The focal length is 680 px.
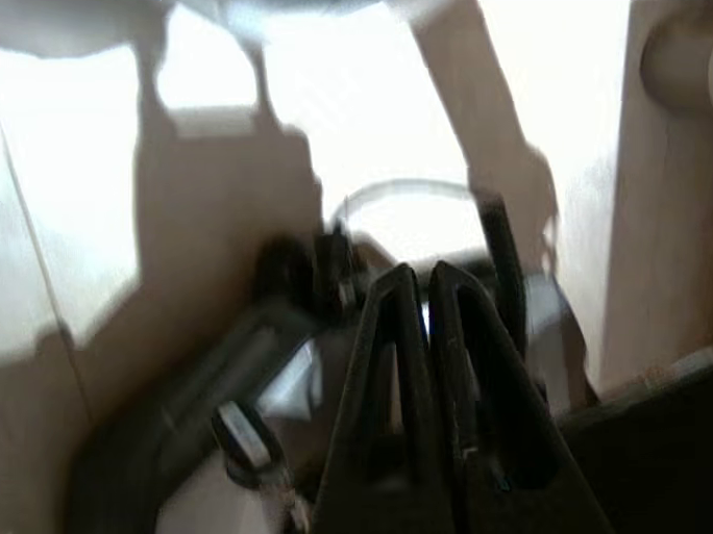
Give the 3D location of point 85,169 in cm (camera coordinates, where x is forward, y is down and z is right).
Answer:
(56.8, -7.9, -22.2)

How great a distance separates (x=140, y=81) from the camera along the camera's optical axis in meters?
0.576

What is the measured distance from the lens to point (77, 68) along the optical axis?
54.5cm

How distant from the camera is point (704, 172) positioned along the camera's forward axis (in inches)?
44.80

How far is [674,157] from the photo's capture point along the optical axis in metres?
1.077

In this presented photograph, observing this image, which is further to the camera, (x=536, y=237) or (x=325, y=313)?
(x=536, y=237)

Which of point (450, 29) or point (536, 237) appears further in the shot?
point (536, 237)

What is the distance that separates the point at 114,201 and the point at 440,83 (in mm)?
377

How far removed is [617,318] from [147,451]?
87.3cm

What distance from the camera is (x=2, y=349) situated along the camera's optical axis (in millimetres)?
561

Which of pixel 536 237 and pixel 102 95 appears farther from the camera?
pixel 536 237

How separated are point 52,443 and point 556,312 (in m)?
0.463

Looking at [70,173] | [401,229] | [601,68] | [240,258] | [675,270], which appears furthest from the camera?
[675,270]

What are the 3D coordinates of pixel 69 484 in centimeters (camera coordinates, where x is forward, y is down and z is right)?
(59.1, 19.4, -25.5)

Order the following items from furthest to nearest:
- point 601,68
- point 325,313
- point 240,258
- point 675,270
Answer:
point 675,270
point 601,68
point 240,258
point 325,313

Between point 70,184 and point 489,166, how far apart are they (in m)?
0.491

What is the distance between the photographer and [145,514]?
1.374 ft

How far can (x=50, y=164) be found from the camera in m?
0.551

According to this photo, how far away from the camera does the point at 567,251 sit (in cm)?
98.2

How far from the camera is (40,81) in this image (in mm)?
533

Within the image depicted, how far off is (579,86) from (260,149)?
0.470 m

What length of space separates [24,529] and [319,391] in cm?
35.7

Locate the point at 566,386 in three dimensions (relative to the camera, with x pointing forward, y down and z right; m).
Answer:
(0.619, 0.112, 0.195)
